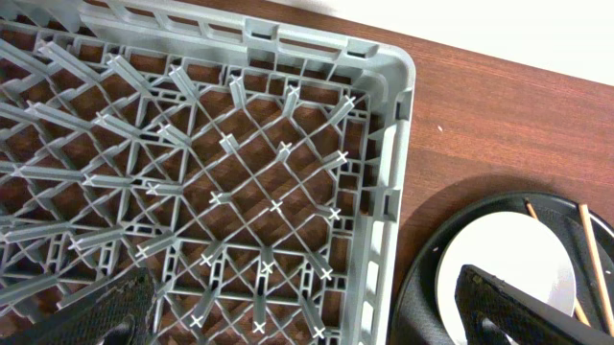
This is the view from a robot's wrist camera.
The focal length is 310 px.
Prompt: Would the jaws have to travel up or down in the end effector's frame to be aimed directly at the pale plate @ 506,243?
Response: Down.

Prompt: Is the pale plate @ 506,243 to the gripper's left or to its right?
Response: Right.

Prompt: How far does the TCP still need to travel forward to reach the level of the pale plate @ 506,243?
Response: Roughly 24.3cm.

